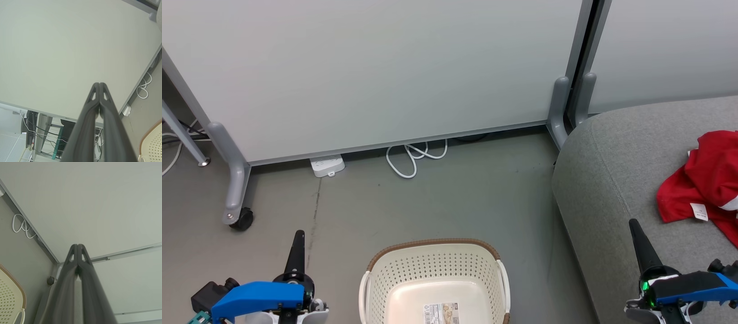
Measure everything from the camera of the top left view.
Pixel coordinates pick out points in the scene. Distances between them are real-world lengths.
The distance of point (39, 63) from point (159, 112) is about 32.6 inches.
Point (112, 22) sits 24.0 inches from the camera.
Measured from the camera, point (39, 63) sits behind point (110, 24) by 6.8 inches.
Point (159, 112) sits 23.2 inches from the camera.
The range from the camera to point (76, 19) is 24.7 inches.
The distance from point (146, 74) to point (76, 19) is 25.5 inches.
